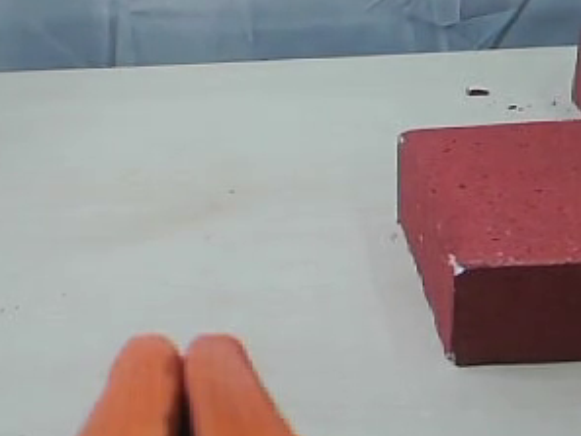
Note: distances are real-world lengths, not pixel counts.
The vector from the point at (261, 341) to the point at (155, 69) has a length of 0.316 meters.
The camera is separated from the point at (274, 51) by 0.767 meters.
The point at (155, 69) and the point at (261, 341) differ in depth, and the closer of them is the point at (261, 341).
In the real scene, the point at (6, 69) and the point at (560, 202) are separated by 0.491 meters, point to point.
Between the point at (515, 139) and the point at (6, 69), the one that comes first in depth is the point at (515, 139).
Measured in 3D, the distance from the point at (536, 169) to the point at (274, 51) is 0.350 meters.
